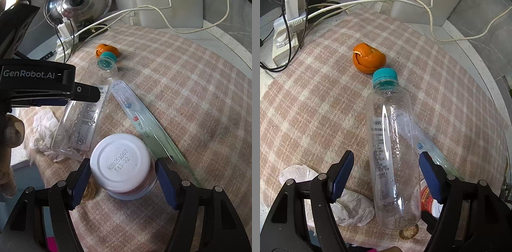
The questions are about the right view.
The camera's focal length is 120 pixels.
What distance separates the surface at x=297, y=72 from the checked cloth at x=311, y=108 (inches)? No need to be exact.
approximately 3 in
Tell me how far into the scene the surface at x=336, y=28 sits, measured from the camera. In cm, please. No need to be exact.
approximately 16 cm
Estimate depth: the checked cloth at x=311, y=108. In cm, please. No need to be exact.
approximately 13 cm
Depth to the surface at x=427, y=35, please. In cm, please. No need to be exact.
approximately 26 cm
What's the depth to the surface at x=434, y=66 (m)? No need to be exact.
approximately 0.22 m
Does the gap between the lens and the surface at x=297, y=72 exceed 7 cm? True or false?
true
